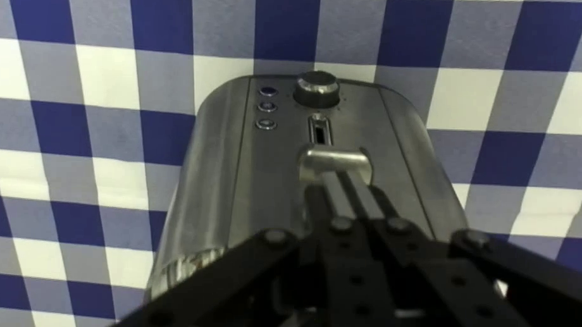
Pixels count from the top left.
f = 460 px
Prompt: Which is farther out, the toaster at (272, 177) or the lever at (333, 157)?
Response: The toaster.

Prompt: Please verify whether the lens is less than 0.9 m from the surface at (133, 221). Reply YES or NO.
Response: YES.

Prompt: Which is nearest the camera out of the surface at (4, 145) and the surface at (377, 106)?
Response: The surface at (377, 106).

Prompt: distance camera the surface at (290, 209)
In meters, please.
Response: Around 0.192 m.

